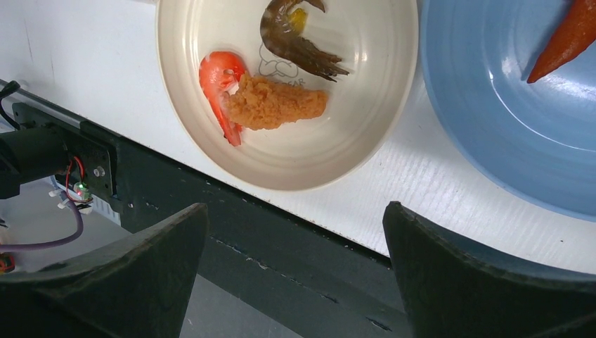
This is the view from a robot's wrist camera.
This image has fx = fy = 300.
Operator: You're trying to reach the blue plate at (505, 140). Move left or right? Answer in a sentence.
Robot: To center on the blue plate at (505, 140), the arm must translate right.
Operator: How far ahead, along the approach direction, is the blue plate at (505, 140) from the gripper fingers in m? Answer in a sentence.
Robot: The forward distance from the fingertips along the approach axis to the blue plate at (505, 140) is 0.043 metres.
